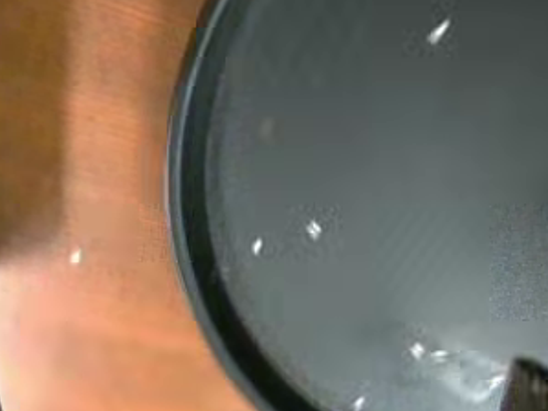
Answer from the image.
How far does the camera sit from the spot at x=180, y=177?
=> ~26.1 centimetres.
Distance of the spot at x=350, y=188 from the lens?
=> ~27.6 centimetres.
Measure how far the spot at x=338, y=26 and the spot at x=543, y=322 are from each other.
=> ~17.9 centimetres.
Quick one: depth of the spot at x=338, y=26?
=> ~24.8 centimetres.
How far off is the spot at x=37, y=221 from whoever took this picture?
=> ~29.0 centimetres.
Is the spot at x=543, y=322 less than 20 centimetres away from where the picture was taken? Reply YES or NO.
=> NO.
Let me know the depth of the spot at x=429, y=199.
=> ~27.7 centimetres.
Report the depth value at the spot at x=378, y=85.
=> ~25.7 centimetres.
